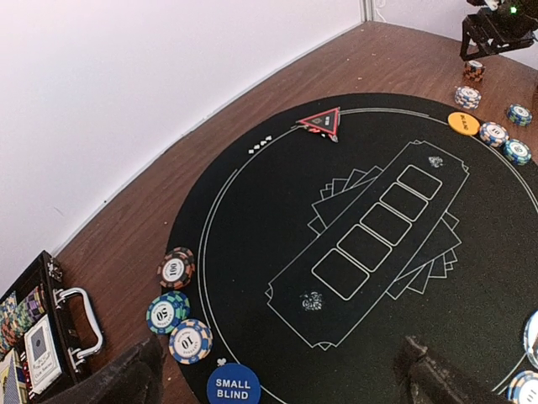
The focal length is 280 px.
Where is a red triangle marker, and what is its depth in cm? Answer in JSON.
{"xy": [324, 122], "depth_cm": 36.8}
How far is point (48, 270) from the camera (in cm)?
30.0
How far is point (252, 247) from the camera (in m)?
0.290
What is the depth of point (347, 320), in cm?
22.5
